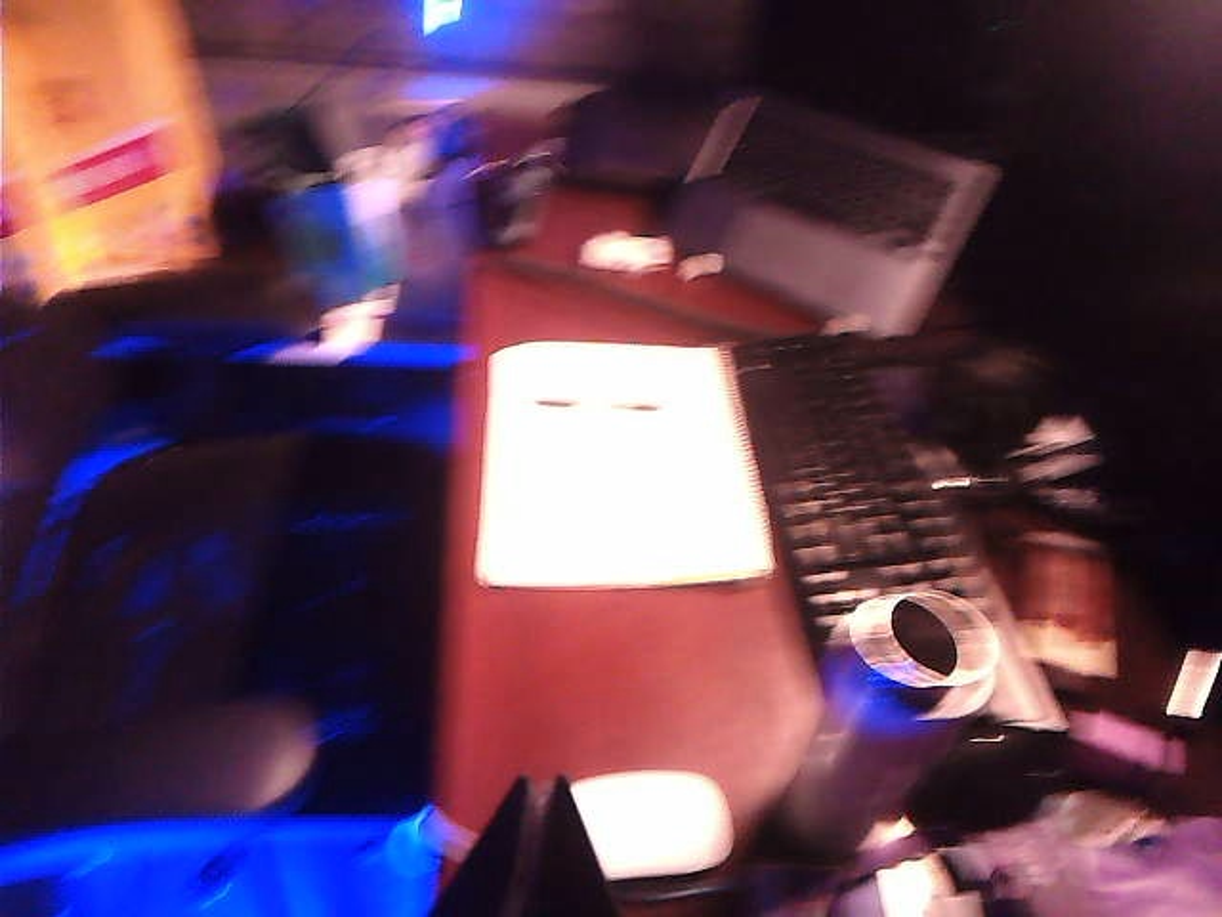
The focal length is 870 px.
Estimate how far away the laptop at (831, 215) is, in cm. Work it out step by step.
Real size ≈ 33.1 cm
Opposite edges: (689, 168), (955, 257)
Size in pixels = √((955 - 689)² + (257 - 168)²) = 280 px
Depth = focal length × real size / size in pixels = 870 × 33.1 / 280 = 102.8 cm
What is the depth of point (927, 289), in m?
0.944
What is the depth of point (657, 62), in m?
1.249
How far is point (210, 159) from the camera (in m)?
1.139
